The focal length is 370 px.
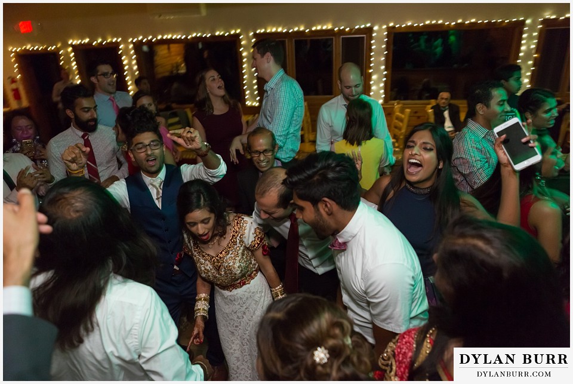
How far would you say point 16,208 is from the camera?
83 centimetres

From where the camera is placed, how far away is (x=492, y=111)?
2.53 metres

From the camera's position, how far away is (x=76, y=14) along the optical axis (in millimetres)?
6480

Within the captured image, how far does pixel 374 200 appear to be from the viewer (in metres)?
2.22

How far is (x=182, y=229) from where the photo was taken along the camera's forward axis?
201cm

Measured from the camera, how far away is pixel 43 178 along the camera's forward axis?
2270 millimetres

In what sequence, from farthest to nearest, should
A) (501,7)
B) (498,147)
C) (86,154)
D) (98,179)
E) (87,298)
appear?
1. (501,7)
2. (98,179)
3. (86,154)
4. (498,147)
5. (87,298)

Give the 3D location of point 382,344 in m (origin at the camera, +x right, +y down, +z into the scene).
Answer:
(0.38, 0.60, 1.48)

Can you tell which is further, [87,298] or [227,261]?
[227,261]

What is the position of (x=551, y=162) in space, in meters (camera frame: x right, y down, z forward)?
(1.72, -0.19, 2.43)

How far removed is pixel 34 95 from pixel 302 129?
203 inches

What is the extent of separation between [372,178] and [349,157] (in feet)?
4.30

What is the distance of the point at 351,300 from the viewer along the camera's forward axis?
1.62 meters

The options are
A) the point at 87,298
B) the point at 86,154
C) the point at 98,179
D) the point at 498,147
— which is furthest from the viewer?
the point at 98,179

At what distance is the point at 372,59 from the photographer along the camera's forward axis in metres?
6.53

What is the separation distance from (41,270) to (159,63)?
6.39 m

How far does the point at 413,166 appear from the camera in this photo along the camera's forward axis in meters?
1.94

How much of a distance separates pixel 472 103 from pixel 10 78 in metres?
7.54

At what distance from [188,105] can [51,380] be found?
6372mm

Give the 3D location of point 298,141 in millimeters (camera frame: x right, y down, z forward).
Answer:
(98, -408, 3014)

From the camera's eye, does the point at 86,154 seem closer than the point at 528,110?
Yes

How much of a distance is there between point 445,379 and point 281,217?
3.47ft
